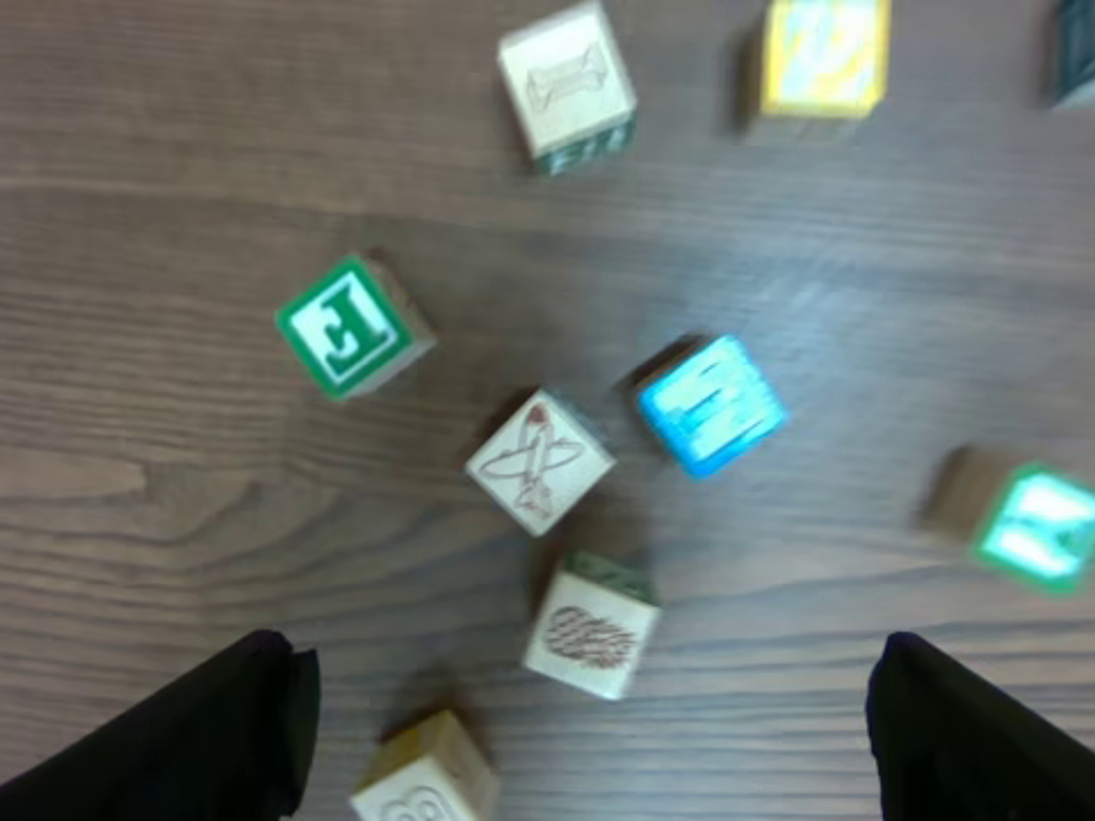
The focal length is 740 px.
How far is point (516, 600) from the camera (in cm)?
24.3
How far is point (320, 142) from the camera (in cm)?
23.3
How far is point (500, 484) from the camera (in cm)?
20.8
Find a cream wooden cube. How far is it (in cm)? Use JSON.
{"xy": [430, 783], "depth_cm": 21.8}
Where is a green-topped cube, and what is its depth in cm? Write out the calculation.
Pixel: (1036, 523)
Opposite edges: (995, 566), (1044, 468)
Apparent size = sqrt((1044 - 995)**2 + (566 - 468)**2) = 110 px
True size ~ 3.0 cm
Depth = focal length * true size / apparent size = 740 * 3.0 / 110 = 20.2 cm
